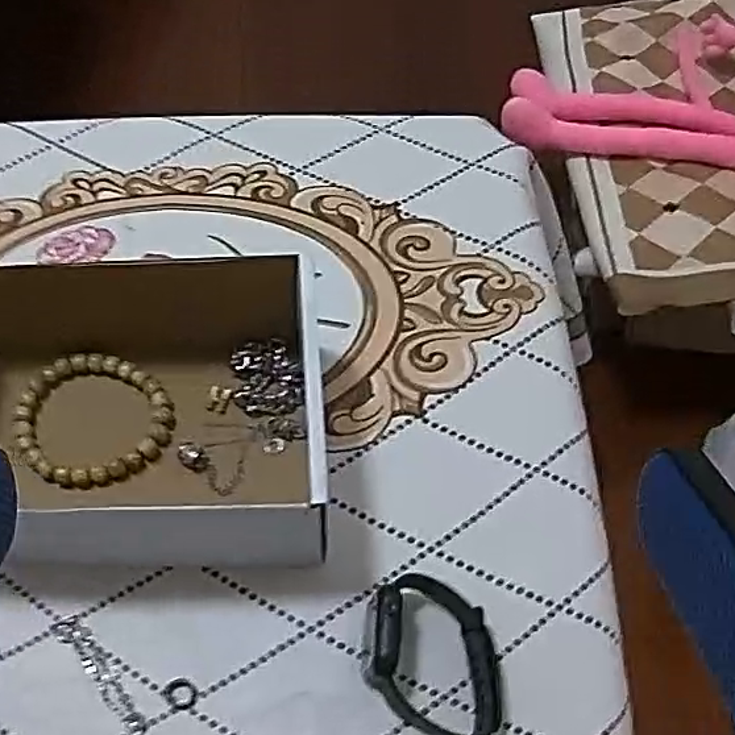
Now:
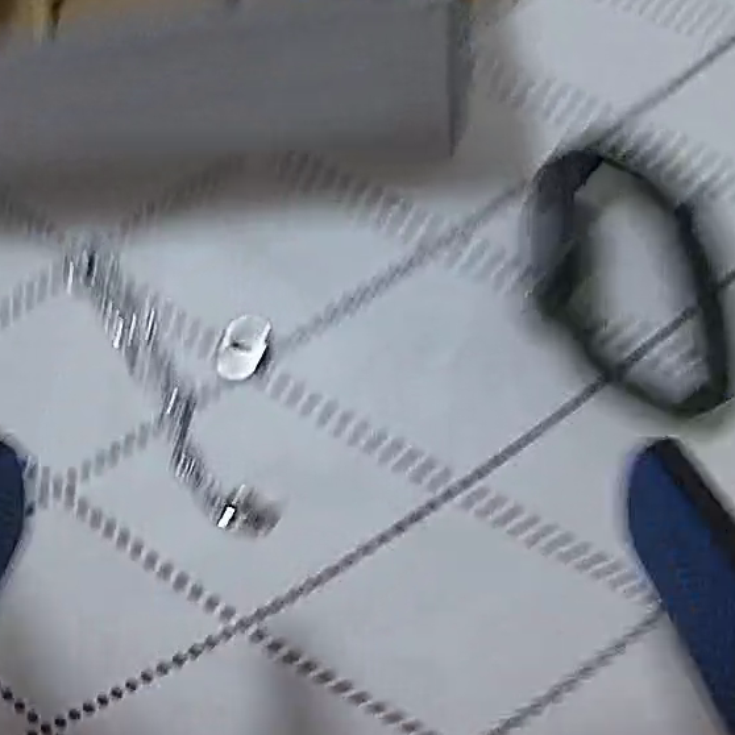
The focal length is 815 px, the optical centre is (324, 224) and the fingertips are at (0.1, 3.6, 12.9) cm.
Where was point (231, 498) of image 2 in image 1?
out of view
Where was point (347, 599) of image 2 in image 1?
out of view
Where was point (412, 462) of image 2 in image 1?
out of view
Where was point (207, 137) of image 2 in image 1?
[152, 559]
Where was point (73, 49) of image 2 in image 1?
[59, 512]
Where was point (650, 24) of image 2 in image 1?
[476, 450]
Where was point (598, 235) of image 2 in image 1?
[414, 626]
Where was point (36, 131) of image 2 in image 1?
[37, 546]
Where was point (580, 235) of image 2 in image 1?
[400, 631]
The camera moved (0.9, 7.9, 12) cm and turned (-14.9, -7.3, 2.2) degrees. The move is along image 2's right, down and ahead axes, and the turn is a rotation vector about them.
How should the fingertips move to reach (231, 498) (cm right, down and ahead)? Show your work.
In image 1: out of view, so can't triangulate
Depth by eye ≈ 20.1 cm
Right of the camera ≈ -2.4 cm
Down from the camera ≈ 7.1 cm
Offset = (right, down, depth) - fingertips = (-2.4, 7.1, 20.1) - (0.1, 3.6, 12.9) = (-2.5, 3.5, 7.2) cm
If I closed now, would that point be between the fingertips? no
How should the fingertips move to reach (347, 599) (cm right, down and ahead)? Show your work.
In image 1: out of view, so can't triangulate
Depth by eye ≈ 18.5 cm
Right of the camera ≈ 0.6 cm
Down from the camera ≈ 9.2 cm
Offset = (right, down, depth) - fingertips = (0.6, 9.2, 18.5) - (0.1, 3.6, 12.9) = (0.5, 5.6, 5.6) cm
If I closed now, would that point be between the fingertips? no
